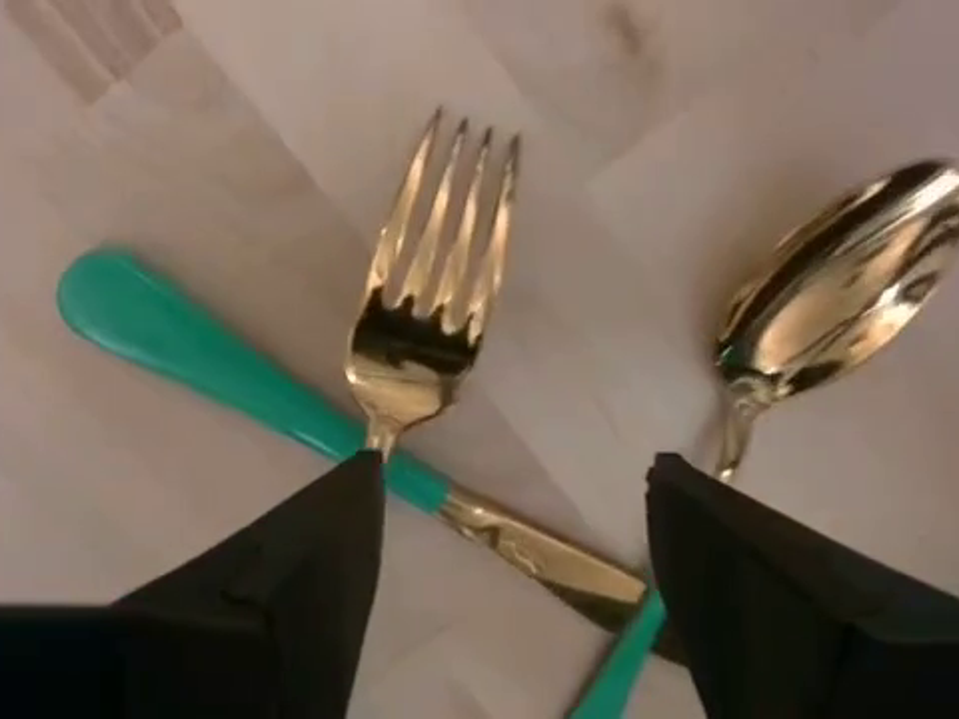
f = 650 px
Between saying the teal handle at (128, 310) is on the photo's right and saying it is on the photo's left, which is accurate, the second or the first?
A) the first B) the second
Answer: B
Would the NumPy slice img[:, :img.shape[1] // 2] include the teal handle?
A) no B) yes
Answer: B
